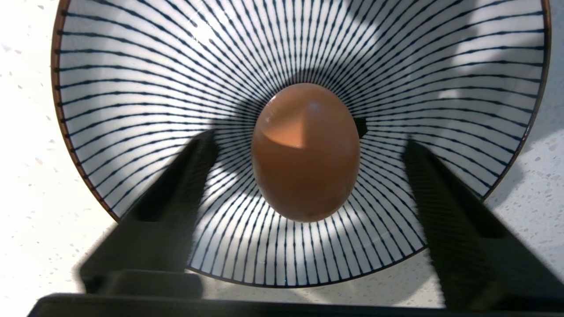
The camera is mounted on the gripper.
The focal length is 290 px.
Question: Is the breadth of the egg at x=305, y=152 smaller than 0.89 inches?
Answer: No.

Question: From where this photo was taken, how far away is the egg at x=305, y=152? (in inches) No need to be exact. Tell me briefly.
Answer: The camera sees the egg at x=305, y=152 at a depth of 4 inches.

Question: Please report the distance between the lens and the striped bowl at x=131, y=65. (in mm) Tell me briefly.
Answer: The z-distance from the camera to the striped bowl at x=131, y=65 is 108 millimetres.

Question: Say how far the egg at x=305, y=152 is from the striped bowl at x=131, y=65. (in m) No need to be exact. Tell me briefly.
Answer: The egg at x=305, y=152 and the striped bowl at x=131, y=65 sit about 0.07 metres from each other.

